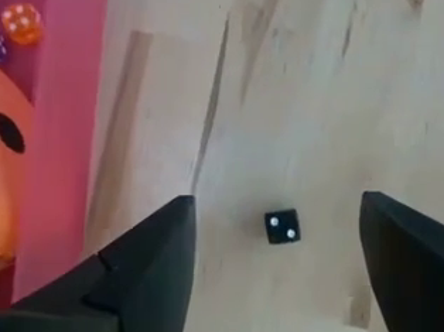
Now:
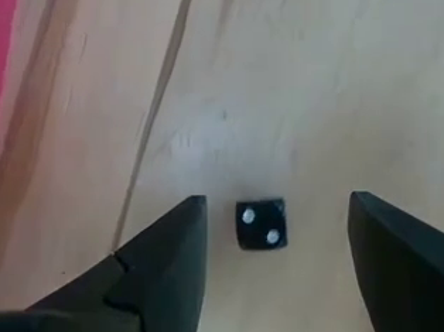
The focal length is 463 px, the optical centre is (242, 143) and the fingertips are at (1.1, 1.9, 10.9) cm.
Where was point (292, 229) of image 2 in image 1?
[304, 229]
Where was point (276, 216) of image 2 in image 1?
[293, 221]
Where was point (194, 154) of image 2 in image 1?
[232, 179]
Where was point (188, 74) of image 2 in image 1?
[223, 124]
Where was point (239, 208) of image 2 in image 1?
[267, 216]
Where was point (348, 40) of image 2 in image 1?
[328, 99]
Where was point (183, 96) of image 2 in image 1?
[221, 140]
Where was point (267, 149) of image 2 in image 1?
[281, 173]
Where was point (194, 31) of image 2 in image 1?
[225, 96]
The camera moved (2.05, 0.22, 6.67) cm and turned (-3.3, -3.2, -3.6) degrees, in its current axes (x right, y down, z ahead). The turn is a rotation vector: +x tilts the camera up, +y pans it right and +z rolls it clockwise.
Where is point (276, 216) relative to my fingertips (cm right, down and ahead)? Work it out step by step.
Match in image 1: (293, 221)
Lens distortion: small
Corrected for the turn = (293, 221) rotated by (3.3, 3.2, 3.6) degrees = (315, 198)
Shift in x = 315 - 276 = 39 px
Pixels from centre = 315 - 242 = 73 px
Depth = (focal length * move right - pixels from centre * move ahead) / shift = (463 * 2.05 - 73 * 6.67) / 39 = (949.15 - 486.91) / 39 = 462.24 / 39 = 11.9 cm
Right of the camera = (x - centre x) * depth / focal length = (276 - 242) * 11.9 / 463 = 0.9 cm
Down from the camera = (y - centre y) * depth / focal length = (216 - 143) * 11.9 / 463 = 1.9 cm
From the fingertips = (right, down, depth) - fingertips = (0.9, 1.9, 11.9) - (1.1, 1.9, 10.9) = (-0.2, 0.0, 1.0) cm
Between the fingers? maybe
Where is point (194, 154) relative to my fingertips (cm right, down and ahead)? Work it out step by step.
Match in image 1: (232, 179)
Lens distortion: small
Corrected for the turn = (232, 179) rotated by (3.3, 3.2, 3.6) degrees = (256, 152)
Shift in x = 256 - 194 = 62 px
Pixels from centre = 256 - 242 = 14 px
Depth = (focal length * move right - pixels from centre * move ahead) / shift = (463 * 2.05 - 14 * 6.67) / 62 = (949.15 - 93.38) / 62 = 855.77 / 62 = 13.8 cm
Right of the camera = (x - centre x) * depth / focal length = (194 - 242) * 13.8 / 463 = -1.4 cm
Down from the camera = (y - centre y) * depth / focal length = (154 - 143) * 13.8 / 463 = 0.3 cm
From the fingertips = (right, down, depth) - fingertips = (-1.4, 0.3, 13.8) - (1.1, 1.9, 10.9) = (-2.5, -1.6, 2.9) cm
Between the fingers? no
